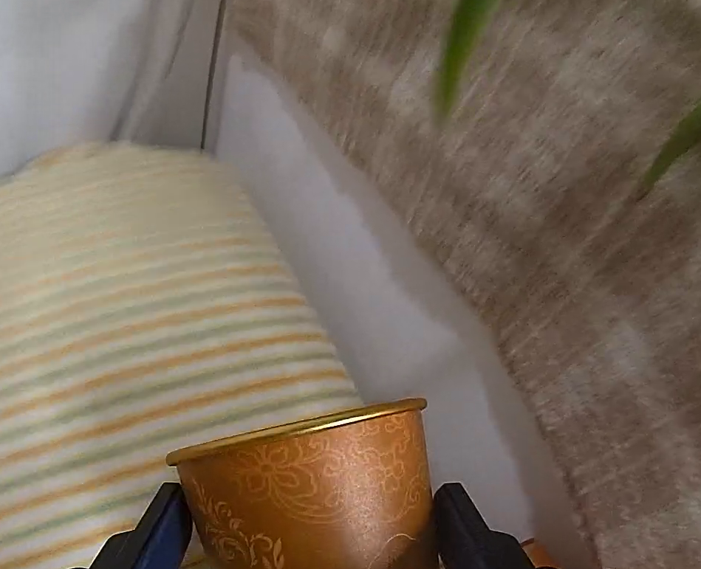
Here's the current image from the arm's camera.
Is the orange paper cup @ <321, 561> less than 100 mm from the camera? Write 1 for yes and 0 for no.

1

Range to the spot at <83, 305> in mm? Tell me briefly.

Roughly 165 mm.

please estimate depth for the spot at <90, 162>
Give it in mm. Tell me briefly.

The camera is 219 mm from the spot at <90, 162>.

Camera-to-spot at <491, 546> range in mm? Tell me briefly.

78 mm, roughly.

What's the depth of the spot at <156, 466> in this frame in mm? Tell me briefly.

About 136 mm.

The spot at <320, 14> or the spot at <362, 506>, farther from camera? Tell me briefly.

Farther: the spot at <320, 14>

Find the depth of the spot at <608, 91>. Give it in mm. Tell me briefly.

About 93 mm.

